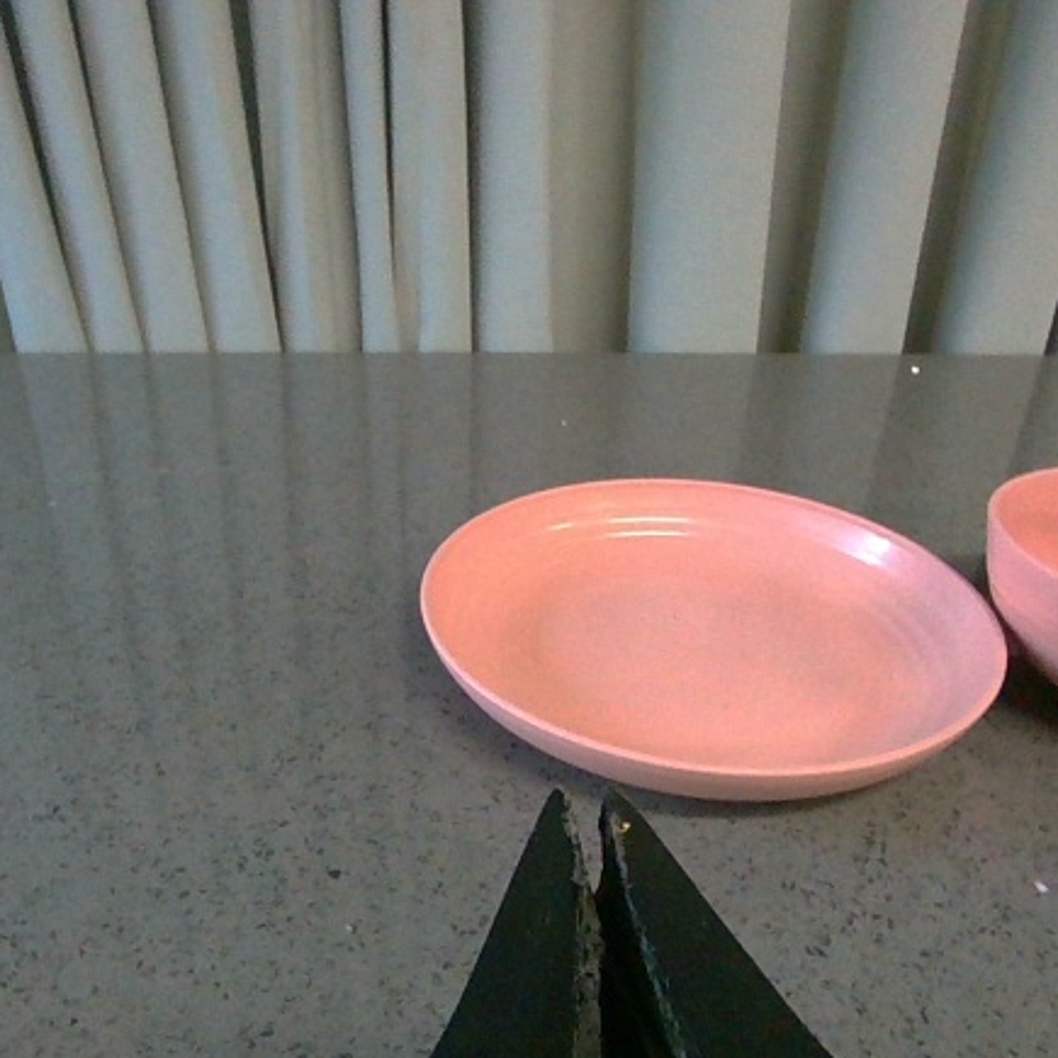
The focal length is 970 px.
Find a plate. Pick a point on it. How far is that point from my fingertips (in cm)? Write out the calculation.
Where the fingertips would meet: pixel (564, 802), depth ≈ 10.2 cm
Plate: pixel (687, 638), depth ≈ 35.4 cm
Forward = object depth − fingertip depth = 35.4 − 10.2 = 25.2 cm
Right of the fingertips ≈ 6.7 cm
Down from the fingertips ≈ -0.6 cm
Straight-line distance = √(forward² + right² + down²) = √(25.2² + 6.7² + (-0.6)²) = 26.1 cm
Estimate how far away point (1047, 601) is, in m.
0.296
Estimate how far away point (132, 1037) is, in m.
0.214
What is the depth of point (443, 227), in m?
0.661
